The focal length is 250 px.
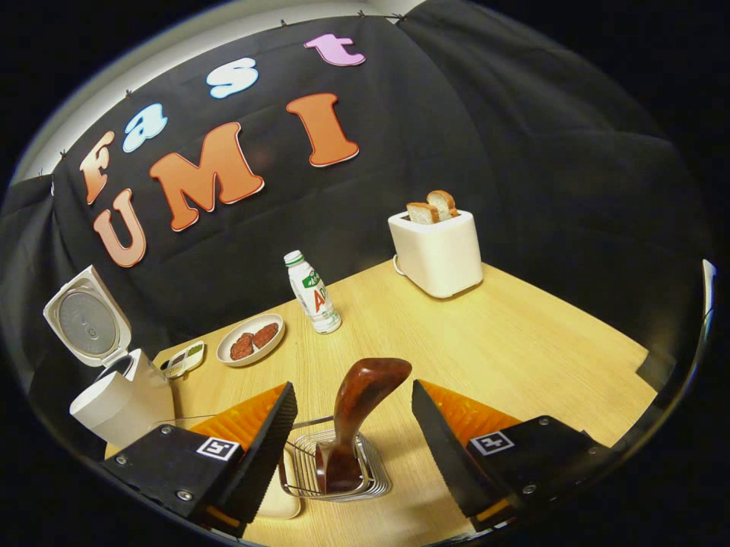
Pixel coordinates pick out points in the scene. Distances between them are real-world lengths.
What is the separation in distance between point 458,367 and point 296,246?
61.4 cm

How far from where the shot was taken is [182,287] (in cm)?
69.7

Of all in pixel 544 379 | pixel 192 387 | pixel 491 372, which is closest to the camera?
pixel 544 379

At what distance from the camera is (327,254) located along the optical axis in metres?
0.779

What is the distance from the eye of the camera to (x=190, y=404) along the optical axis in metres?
0.365

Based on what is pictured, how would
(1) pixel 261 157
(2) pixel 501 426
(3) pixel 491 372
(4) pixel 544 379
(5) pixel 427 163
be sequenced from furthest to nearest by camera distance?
(5) pixel 427 163 > (1) pixel 261 157 > (3) pixel 491 372 > (4) pixel 544 379 > (2) pixel 501 426

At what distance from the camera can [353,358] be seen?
402mm

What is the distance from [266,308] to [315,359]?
452mm

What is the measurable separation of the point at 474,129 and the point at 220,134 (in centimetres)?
85.3

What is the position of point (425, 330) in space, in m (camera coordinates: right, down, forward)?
(0.106, 0.111, 0.410)

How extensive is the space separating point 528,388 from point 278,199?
0.771 metres

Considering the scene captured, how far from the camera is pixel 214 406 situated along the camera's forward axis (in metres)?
0.351

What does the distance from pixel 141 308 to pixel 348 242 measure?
2.963ft

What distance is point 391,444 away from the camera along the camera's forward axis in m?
0.218

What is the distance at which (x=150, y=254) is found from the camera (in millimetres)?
619

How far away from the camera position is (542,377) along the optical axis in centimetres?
22.1

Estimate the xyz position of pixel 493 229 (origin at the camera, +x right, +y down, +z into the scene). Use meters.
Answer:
(0.490, -0.191, 0.828)

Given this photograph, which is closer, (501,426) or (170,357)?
(501,426)

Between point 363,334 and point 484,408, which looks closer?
point 484,408

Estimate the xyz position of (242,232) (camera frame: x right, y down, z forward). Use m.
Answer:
(-0.378, -0.149, 0.689)

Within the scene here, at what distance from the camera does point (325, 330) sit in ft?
1.631

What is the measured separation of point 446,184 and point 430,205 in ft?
1.385
